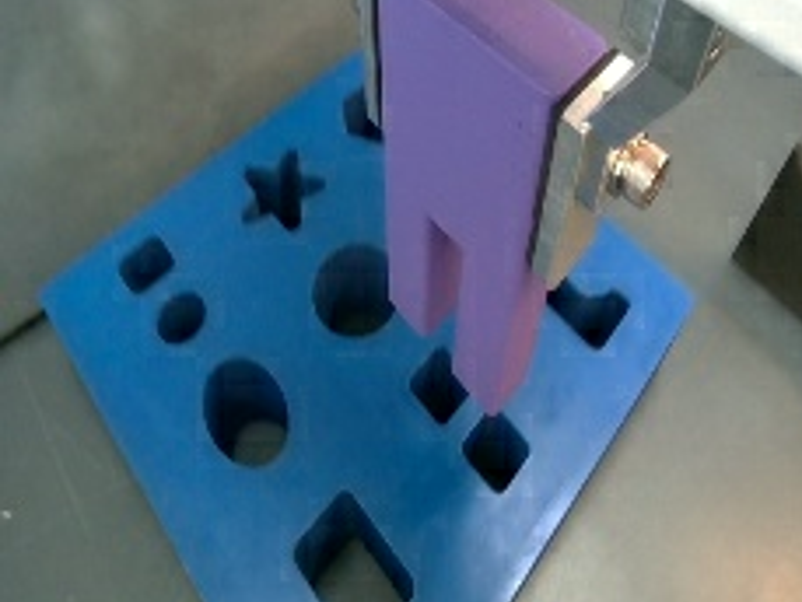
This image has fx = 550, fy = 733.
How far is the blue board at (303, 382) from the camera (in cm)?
24.4
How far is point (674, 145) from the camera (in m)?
0.396
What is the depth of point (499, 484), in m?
0.274
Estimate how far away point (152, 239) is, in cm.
27.8
